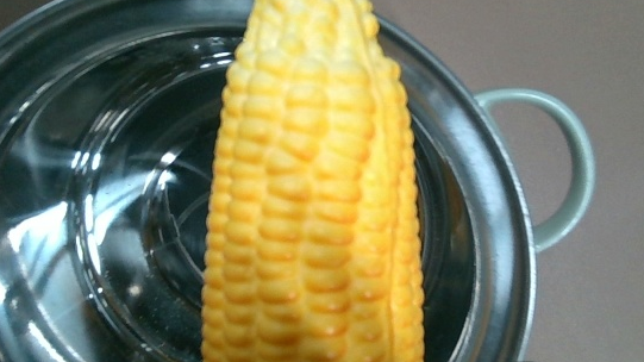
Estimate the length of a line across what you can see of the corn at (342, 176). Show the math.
Physical size ~ 4.5 cm
Edges: (213, 176), (414, 176)
Apparent size = 414 - 213 = 201 px
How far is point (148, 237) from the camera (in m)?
0.21
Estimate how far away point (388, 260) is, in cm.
9.9
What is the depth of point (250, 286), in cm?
9.3
